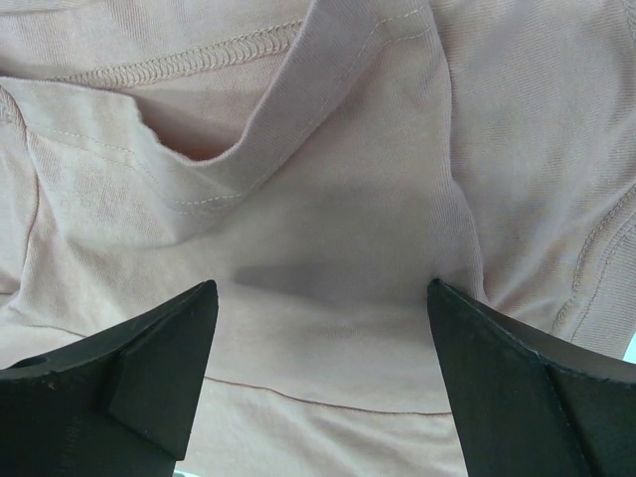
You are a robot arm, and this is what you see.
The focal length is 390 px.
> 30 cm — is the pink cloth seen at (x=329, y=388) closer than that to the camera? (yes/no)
Yes.
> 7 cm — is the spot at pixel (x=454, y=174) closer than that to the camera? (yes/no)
No.
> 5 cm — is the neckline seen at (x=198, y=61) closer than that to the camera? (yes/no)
No.
